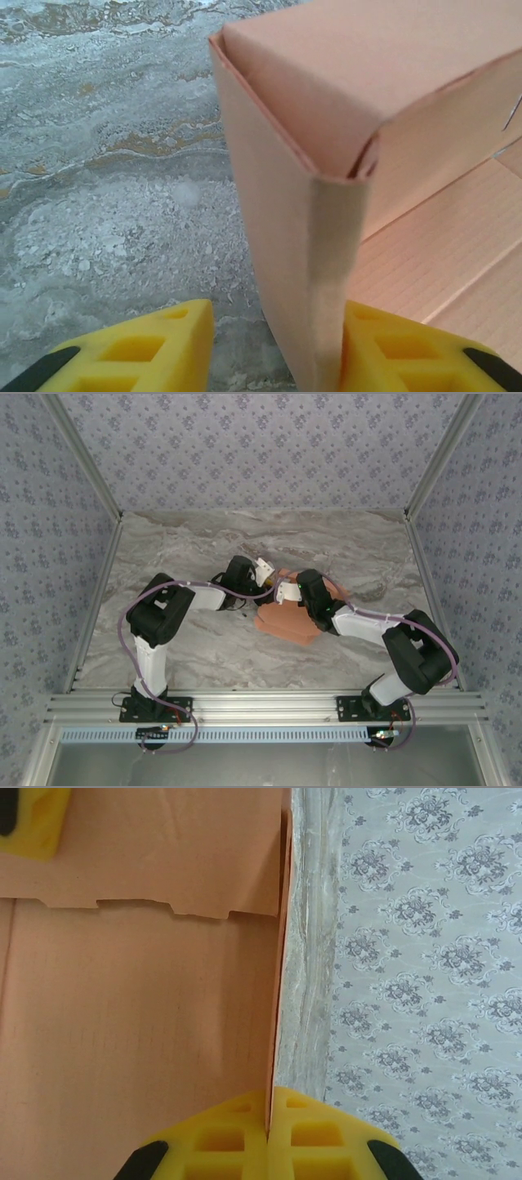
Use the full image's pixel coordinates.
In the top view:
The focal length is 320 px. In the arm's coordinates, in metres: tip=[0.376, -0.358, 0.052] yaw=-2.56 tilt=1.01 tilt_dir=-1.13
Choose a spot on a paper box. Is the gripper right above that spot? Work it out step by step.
Paper box: at (342, 90)
Spot straight below the gripper: (269, 316)
Offset right in the picture ≈ -0.003 m
Offset up in the picture ≈ 0.020 m
Picture right, in the arm's axes = (cos(yaw), sin(yaw)) = (cos(-2.56), sin(-2.56)) = (-0.836, -0.549)
Picture up, in the arm's axes = (-sin(yaw), cos(yaw)) = (0.549, -0.836)
Move = offset right × picture right + offset up × picture up = -0.003 × (-0.836, -0.549) + 0.020 × (0.549, -0.836) = (0.013, -0.015) m
Target = tip + move = (0.376, -0.358) + (0.013, -0.015) = (0.389, -0.373) m
Distance to move = √(0.013² + (-0.015)²) = 0.01985 m
Lined up (within 0.02 m)? 0.01985 < 0.02, so yes
